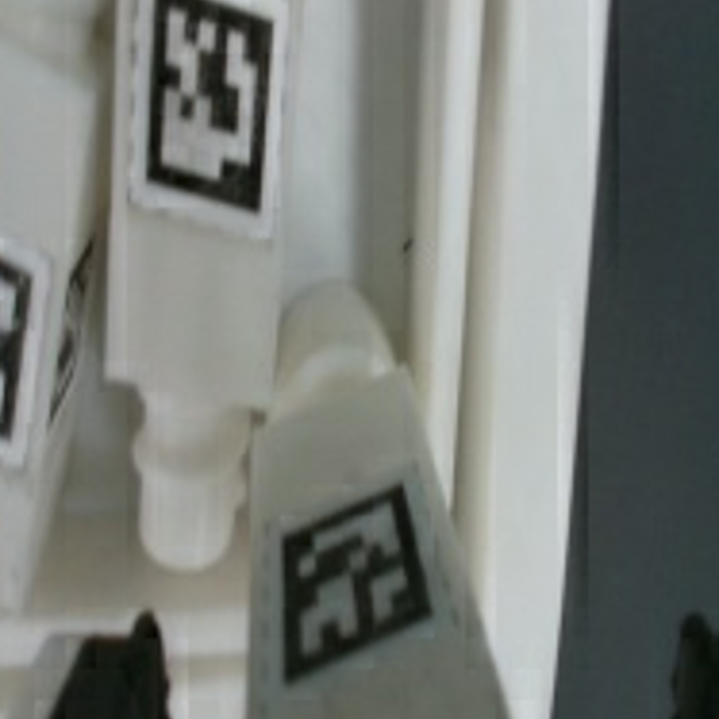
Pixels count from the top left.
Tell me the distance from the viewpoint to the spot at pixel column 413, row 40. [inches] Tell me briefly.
It's 5.4 inches away.
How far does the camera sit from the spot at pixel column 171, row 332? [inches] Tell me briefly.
Around 4.5 inches.
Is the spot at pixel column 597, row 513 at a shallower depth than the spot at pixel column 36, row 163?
No.
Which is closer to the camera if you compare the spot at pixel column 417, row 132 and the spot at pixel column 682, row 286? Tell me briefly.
The spot at pixel column 417, row 132.
